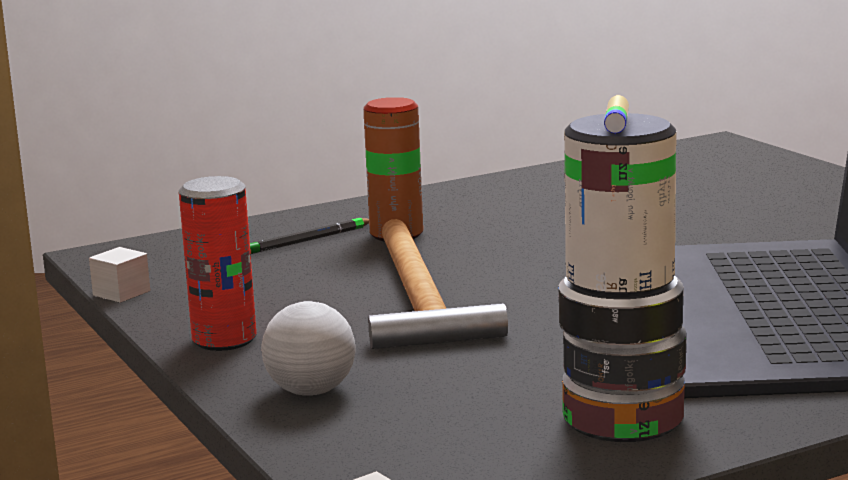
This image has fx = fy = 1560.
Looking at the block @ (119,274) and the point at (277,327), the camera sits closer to the point at (277,327).
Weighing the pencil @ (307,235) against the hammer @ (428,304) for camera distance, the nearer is the hammer.
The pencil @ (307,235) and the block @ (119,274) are 0.22 metres apart.
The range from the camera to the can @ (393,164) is 1.49 metres.
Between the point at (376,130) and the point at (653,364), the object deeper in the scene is the point at (376,130).
